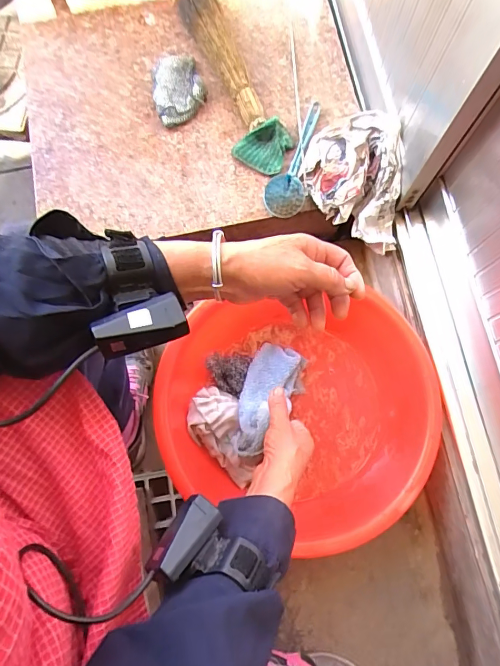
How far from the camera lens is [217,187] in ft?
2.064

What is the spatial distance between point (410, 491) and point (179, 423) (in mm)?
313

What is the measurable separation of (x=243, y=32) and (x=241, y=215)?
1.221ft

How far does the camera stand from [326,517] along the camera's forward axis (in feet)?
1.744

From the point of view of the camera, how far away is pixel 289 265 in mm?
340

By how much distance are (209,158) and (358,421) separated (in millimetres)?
458

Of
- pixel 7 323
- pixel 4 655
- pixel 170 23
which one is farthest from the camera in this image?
pixel 170 23

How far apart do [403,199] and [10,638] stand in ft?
1.963

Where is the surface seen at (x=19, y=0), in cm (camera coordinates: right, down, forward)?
(-41.8, -60.5, 76.1)

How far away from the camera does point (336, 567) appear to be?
1.965 ft

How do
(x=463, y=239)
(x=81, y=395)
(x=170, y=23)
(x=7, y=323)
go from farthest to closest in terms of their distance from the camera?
(x=170, y=23)
(x=463, y=239)
(x=81, y=395)
(x=7, y=323)

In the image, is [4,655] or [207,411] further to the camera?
[207,411]

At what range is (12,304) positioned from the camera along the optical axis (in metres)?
0.300

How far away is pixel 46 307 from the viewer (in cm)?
30.6

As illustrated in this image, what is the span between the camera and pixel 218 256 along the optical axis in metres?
0.337

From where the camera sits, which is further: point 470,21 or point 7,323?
point 470,21

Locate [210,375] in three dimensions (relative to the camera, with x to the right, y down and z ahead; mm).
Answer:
(-59, 65, 634)

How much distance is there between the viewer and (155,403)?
1.855ft

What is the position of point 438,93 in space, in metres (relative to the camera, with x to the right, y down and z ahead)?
(0.211, -0.268, 0.469)

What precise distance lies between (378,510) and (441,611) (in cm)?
22.1

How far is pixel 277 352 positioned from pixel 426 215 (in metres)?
0.294

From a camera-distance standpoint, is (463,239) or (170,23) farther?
(170,23)

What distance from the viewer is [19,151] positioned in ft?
2.921
